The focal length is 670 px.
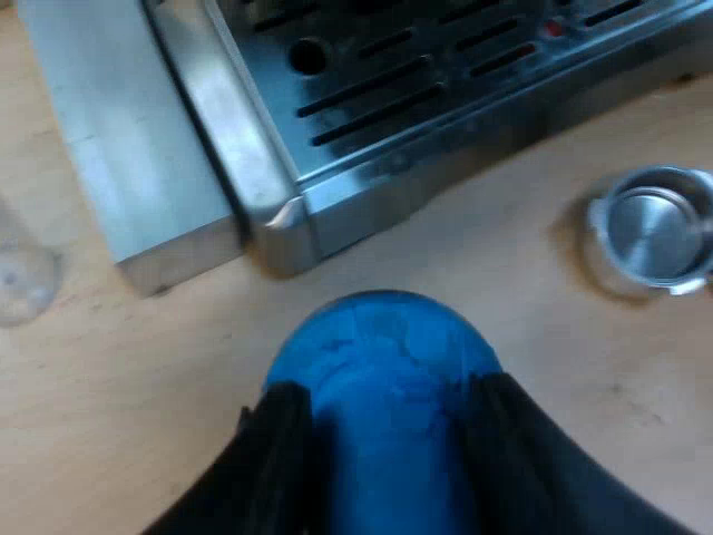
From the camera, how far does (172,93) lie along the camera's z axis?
30.5 centimetres

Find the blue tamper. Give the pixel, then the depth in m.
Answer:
(384, 341), 0.121 m

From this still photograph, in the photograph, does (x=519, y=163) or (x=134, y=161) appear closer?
(x=134, y=161)

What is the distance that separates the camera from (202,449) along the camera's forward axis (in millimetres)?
308

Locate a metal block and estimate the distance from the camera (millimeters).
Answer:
(135, 146), 296 millimeters

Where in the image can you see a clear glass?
(25, 279)

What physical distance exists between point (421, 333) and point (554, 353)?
0.23 m

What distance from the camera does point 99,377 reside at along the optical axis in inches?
12.38

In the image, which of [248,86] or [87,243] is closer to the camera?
[248,86]

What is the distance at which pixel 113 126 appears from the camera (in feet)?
0.98

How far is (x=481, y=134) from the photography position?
0.31 m

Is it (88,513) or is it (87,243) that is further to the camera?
(87,243)

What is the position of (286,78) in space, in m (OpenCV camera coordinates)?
(-0.035, -0.093, 0.305)

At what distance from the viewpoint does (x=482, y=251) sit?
348 millimetres

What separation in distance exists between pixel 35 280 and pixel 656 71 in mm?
313

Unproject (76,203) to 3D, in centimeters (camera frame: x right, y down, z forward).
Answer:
(-14.4, -4.0, 33.9)

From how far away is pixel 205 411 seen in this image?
0.31m

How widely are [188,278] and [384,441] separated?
24.5 centimetres

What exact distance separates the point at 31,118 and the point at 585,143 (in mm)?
292

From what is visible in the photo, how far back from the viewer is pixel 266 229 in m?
0.29
